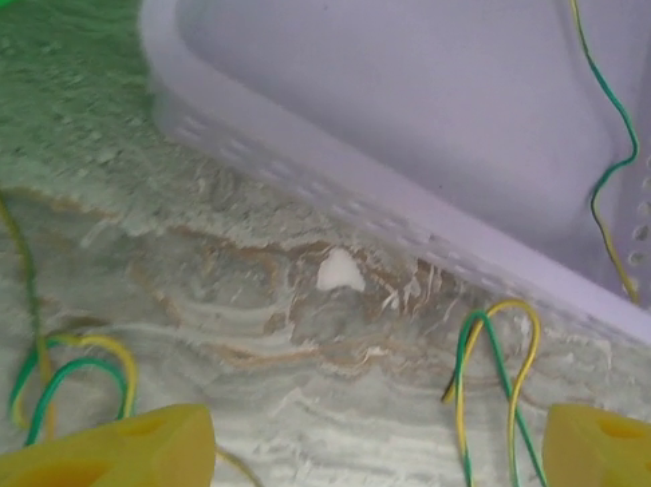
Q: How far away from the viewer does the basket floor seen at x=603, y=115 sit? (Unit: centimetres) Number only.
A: 29.1
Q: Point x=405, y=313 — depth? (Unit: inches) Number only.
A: 9.0
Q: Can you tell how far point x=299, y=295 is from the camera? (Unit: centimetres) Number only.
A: 20.9
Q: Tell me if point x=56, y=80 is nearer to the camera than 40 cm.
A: yes
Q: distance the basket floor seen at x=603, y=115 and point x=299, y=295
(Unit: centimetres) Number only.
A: 21.2
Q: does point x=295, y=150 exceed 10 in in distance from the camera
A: no
